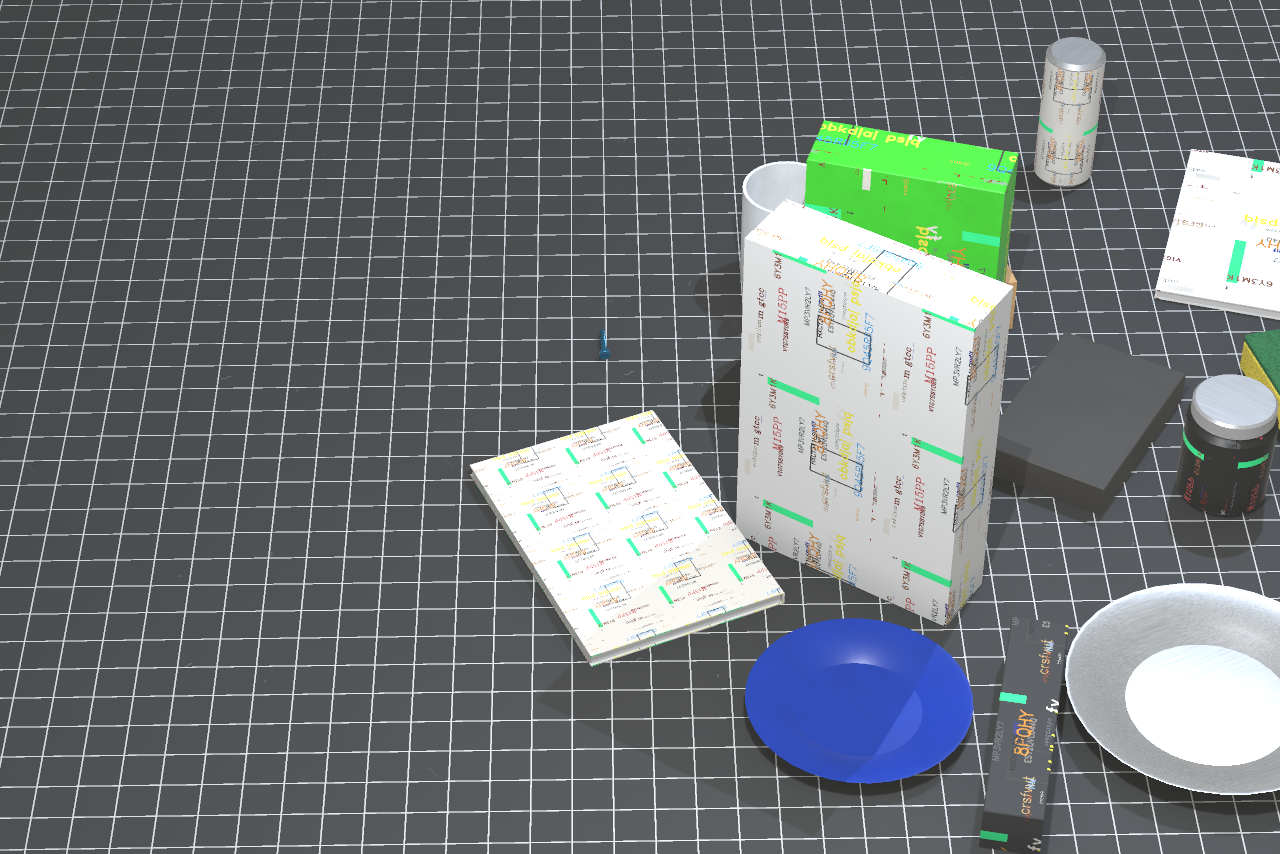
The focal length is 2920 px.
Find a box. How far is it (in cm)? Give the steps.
Position in the image: (869, 408)
Edges: (740, 399), (997, 426)
Size in pixels = sqrt((997 - 740)^2 + (426 - 399)^2) = 258 px
Real size ≈ 20.1 cm
Distance = focal length * real size / size in pixels = 2920 * 20.1 / 258 = 227.5 cm
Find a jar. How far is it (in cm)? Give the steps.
Position in the image: (1228, 444)
Edges: (1216, 513), (1239, 375)
Size in pixels = sqrt((1239 - 1216)^2 + (513 - 375)^2) = 140 px
Real size ≈ 11.1 cm
Distance = focal length * real size / size in pixels = 2920 * 11.1 / 140 = 231.5 cm
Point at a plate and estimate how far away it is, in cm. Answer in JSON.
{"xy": [1184, 685], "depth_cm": 219.4}
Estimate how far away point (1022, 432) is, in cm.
237.6
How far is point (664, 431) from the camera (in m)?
2.403
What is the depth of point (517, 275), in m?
2.580
